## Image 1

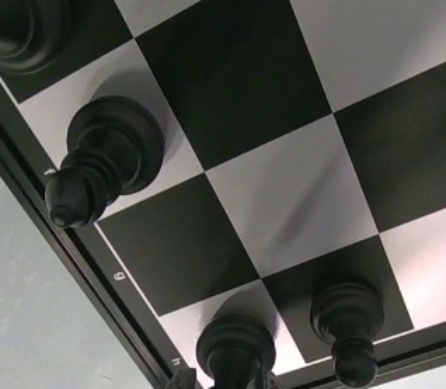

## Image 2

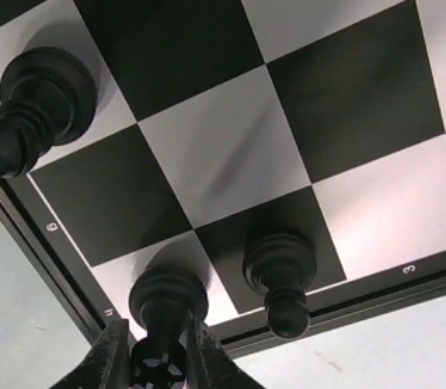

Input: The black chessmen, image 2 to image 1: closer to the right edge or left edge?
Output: Right edge.
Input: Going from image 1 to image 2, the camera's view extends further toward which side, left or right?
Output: Right.
